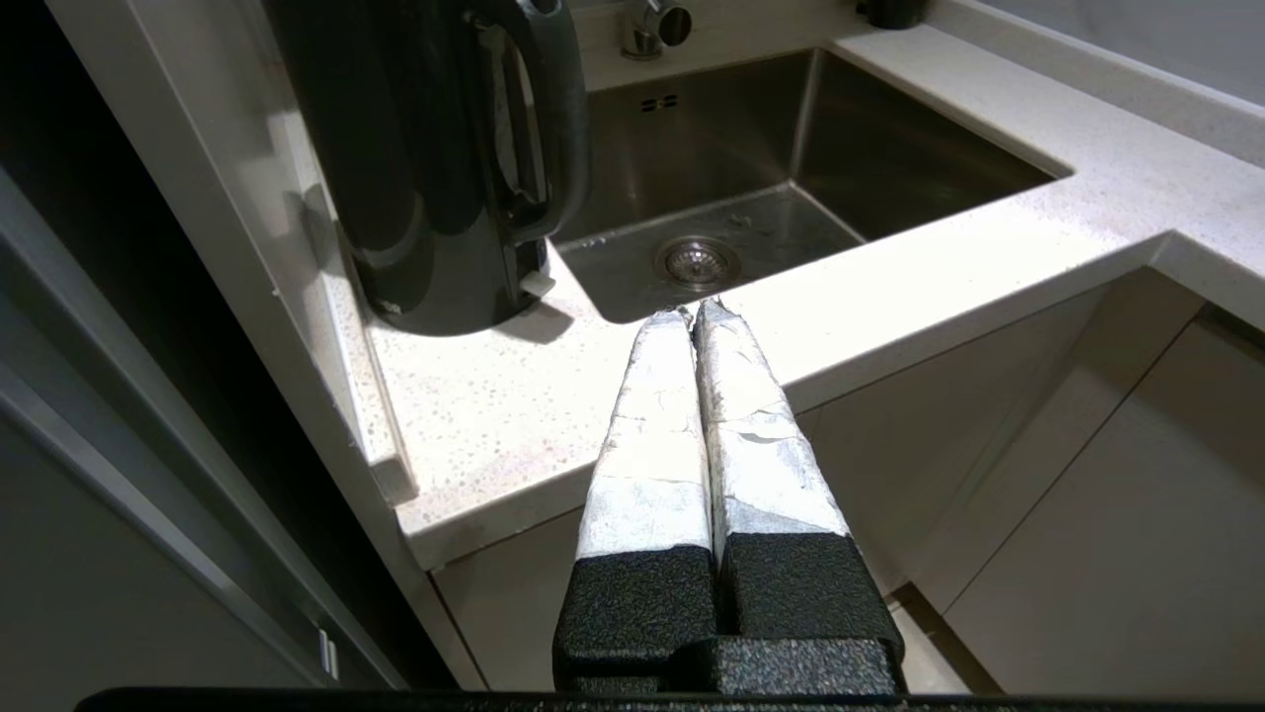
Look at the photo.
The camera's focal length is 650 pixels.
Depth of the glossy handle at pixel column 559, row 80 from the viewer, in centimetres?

32.0 centimetres

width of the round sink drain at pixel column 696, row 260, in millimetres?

114 millimetres

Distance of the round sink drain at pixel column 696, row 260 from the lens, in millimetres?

881 millimetres

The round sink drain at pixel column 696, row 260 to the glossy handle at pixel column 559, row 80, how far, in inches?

22.6 inches

